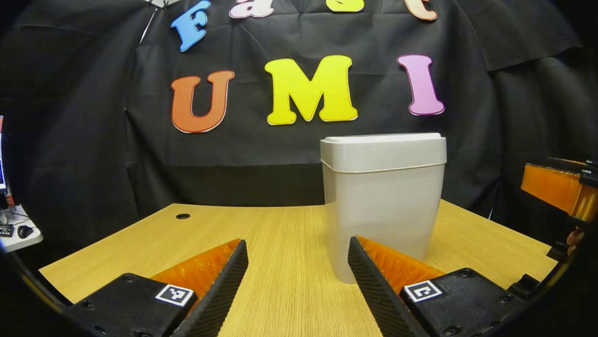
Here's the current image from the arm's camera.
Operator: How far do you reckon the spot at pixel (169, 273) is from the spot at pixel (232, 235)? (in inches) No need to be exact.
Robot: 19 inches
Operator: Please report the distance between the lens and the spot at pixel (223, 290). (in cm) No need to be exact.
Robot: 9 centimeters
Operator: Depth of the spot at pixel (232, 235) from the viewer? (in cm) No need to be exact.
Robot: 53 centimeters
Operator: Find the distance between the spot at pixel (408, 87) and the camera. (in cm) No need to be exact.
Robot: 67 centimeters
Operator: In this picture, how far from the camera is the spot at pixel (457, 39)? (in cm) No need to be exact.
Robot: 57 centimeters
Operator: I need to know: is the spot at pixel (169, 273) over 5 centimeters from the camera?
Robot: yes
